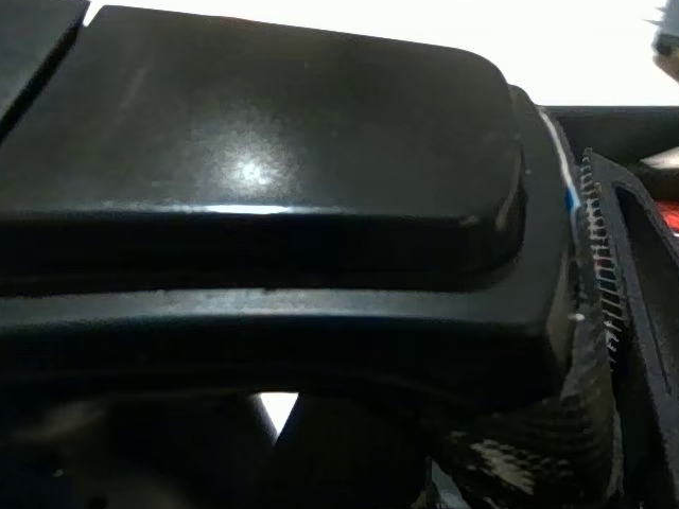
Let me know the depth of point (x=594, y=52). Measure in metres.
0.50 m.
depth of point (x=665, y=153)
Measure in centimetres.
36 cm.
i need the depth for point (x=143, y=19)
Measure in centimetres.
8 cm.
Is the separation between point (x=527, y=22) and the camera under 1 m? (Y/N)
Y.
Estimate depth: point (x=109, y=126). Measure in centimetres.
6 cm.
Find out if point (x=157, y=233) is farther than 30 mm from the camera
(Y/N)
Y.
